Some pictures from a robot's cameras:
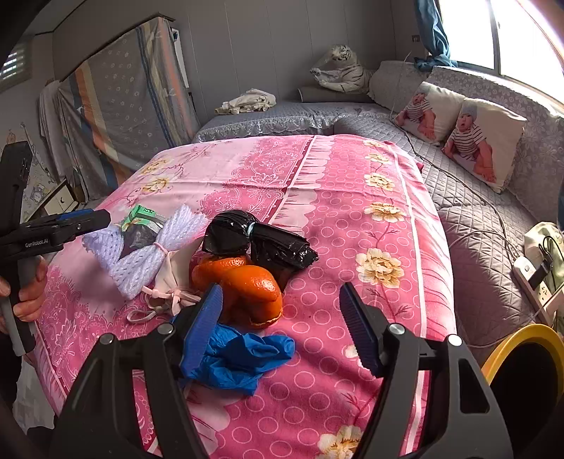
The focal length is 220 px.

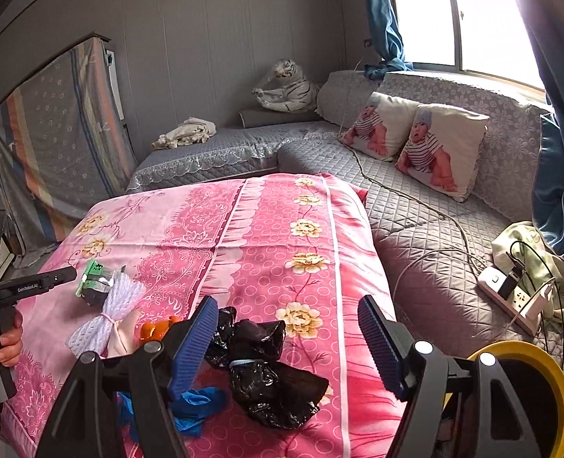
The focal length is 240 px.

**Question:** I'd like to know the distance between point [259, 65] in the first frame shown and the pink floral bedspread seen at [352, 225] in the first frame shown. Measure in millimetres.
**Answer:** 2229

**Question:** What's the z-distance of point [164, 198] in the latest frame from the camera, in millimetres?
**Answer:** 540

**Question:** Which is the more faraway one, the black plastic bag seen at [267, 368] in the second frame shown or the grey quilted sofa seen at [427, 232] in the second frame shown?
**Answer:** grey quilted sofa

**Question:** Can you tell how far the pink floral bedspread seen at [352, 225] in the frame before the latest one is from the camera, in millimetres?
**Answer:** 244

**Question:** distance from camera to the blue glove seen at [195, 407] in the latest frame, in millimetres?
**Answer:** 149

